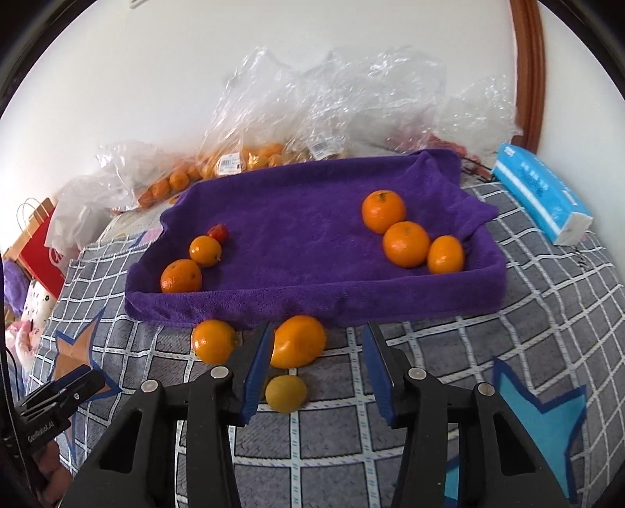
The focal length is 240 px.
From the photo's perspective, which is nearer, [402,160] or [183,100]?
[402,160]

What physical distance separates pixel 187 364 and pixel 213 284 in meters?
0.078

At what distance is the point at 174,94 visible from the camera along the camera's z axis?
0.334 metres

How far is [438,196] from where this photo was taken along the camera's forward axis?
0.237m

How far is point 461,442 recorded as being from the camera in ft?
0.171

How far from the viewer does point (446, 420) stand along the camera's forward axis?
0.169ft

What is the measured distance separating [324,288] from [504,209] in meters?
0.255

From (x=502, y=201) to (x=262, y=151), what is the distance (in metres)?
0.363

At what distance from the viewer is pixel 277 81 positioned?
0.305 m

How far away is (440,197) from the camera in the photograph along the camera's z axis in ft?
0.764

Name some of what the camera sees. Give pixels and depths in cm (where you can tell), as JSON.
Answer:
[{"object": "small red fruit", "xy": [217, 232], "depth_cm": 23.5}, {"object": "small yellow fruit", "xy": [286, 392], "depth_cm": 12.7}, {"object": "purple towel", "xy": [313, 300], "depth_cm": 15.5}, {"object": "blue tissue pack", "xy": [543, 195]}, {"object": "red paper bag", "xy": [39, 242]}]

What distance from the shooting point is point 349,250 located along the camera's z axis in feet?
0.706

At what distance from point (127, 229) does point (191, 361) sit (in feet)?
1.049

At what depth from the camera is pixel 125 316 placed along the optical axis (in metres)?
0.190

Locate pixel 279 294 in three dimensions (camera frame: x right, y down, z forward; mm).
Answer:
(-25, 19, 155)

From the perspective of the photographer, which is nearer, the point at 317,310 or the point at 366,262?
the point at 317,310

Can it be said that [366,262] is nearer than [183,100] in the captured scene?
Yes

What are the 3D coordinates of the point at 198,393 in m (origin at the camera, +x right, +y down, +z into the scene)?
(-0.037, 0.040, 0.062)
